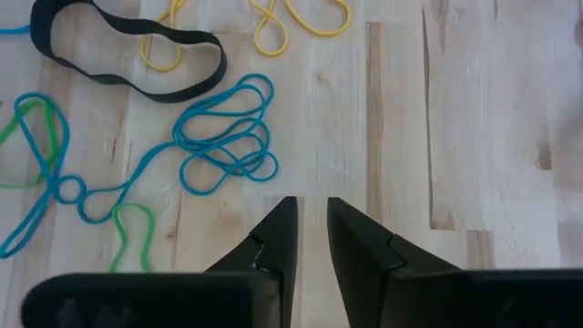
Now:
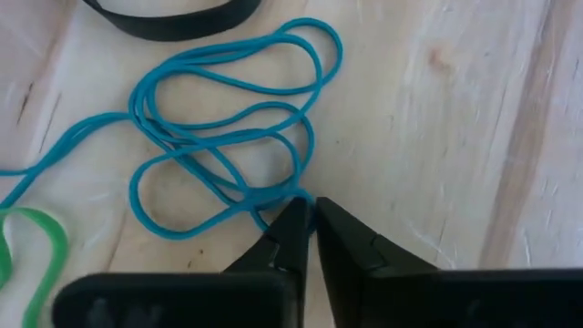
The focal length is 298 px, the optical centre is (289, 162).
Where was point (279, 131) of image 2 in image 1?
[250, 132]
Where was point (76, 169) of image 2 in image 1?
[149, 178]
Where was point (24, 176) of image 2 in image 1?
[123, 188]
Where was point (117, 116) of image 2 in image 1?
[166, 144]
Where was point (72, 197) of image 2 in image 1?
[150, 193]
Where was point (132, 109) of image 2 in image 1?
[174, 138]
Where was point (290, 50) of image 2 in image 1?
[246, 92]
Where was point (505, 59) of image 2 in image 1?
[354, 70]
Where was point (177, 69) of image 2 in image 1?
[191, 114]
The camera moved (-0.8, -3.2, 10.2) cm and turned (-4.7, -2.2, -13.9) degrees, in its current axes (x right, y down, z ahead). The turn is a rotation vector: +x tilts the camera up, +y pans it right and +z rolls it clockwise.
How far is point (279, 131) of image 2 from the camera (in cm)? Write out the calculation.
In image 1: (250, 132)
Lens distortion: small
Without the rotation = (250, 132) rotated by (4.7, 2.2, 13.9) degrees = (272, 100)
Parallax in y = 100 - 131 = -31 px
Pixels from centre = 100 - 162 = -62 px
Depth = (focal length · move down - pixels from centre · move ahead) / parallax = (298 · (-3.2) - (-62) · 10.2) / (-31) = (-953.6 - (-632.4)) / (-31) = -321.2 / (-31) = 10.4 cm
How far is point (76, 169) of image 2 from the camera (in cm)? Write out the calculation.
In image 1: (149, 178)
Lens distortion: small
Without the rotation = (149, 178) rotated by (4.7, 2.2, 13.9) degrees = (165, 121)
Parallax in x = 165 - 76 = 89 px
Pixels from centre = 165 - 289 = -124 px
Depth = (focal length · move right - pixels from centre · move ahead) / parallax = (298 · (-0.8) - (-124) · 10.2) / 89 = (-238.4 - (-1264.8)) / 89 = 1026.4 / 89 = 11.5 cm
